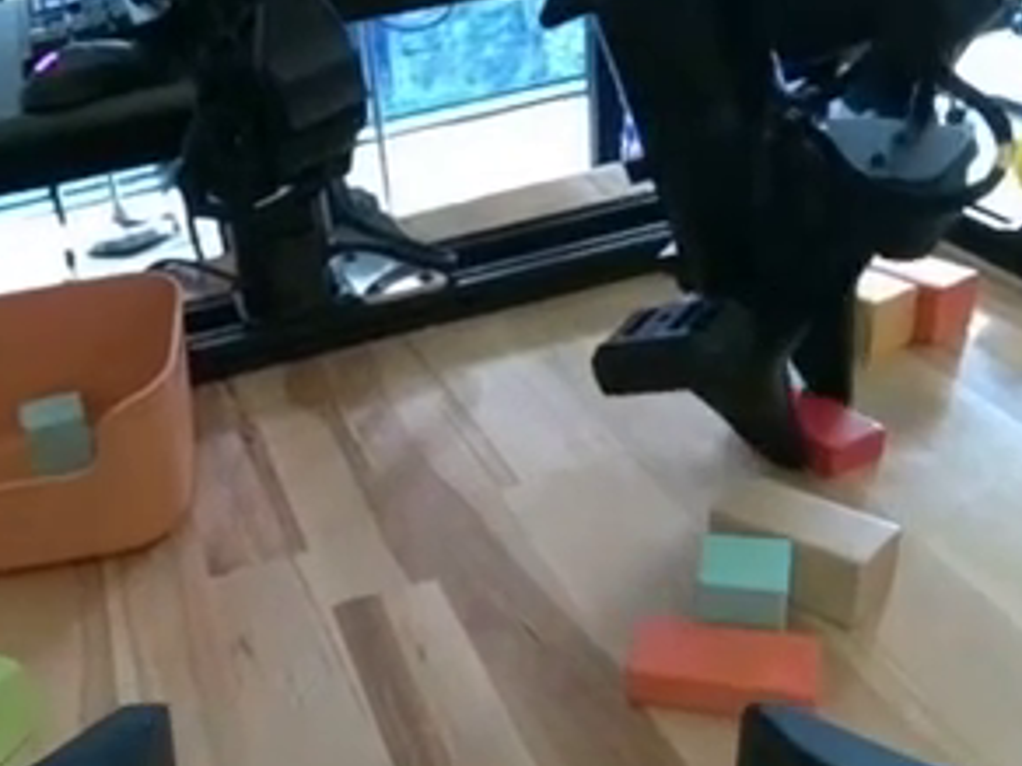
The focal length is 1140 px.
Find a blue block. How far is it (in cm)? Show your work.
Position in the image: (740, 557)
Endpoints: (699, 576), (790, 585)
Apparent span = √((790 - 699)² + (585 - 576)²) = 91 px
Actual span ≈ 3.0 cm
Depth = focal length × actual span / apparent span = 1140 × 3.0 / 91 = 37.6 cm
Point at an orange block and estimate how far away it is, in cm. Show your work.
Position in the image: (701, 669)
Endpoints: (628, 658), (819, 679)
Apparent span = √((819 - 628)² + (679 - 658)²) = 192 px
Actual span ≈ 6.1 cm
Depth = focal length × actual span / apparent span = 1140 × 6.1 / 192 = 36.2 cm
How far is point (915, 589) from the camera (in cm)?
41.5
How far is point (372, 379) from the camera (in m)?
0.603
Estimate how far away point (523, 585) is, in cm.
44.9
